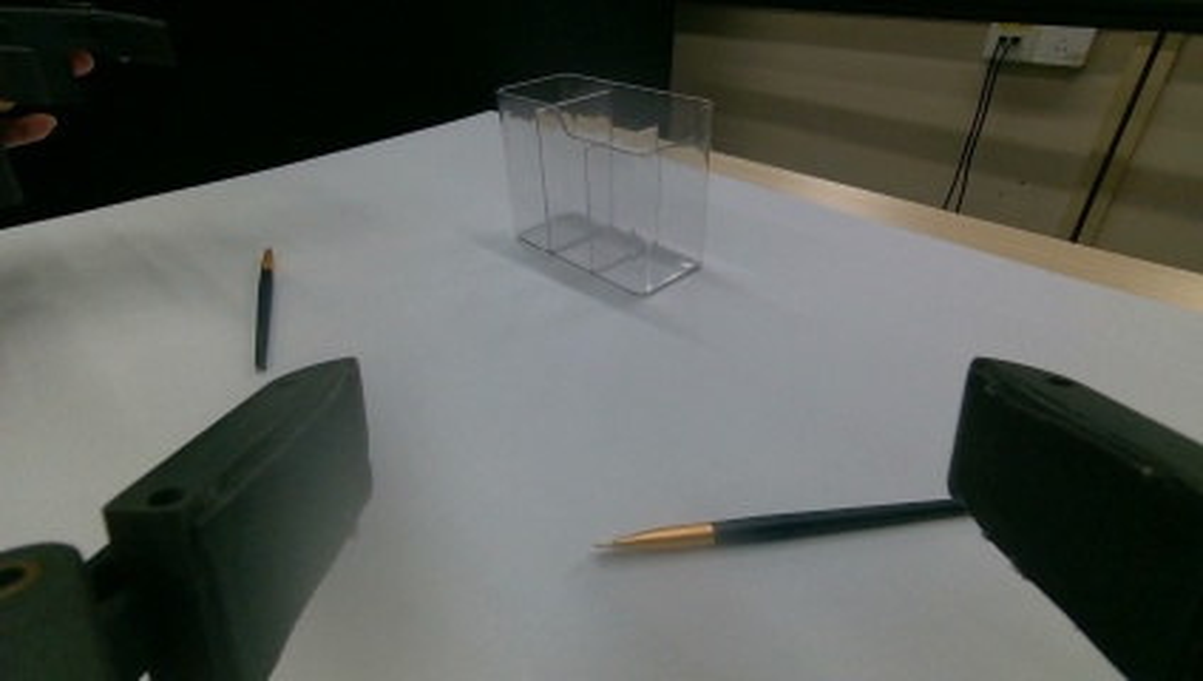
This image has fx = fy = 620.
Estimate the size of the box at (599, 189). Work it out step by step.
Physical span ~ 12.3 cm
Endpoints: (594, 274), (606, 81)
Span in the image = sqrt((606 - 594)**2 + (274 - 81)**2) = 193 px
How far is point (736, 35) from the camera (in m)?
1.532
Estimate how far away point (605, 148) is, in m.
0.326
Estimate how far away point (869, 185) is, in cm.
146.6
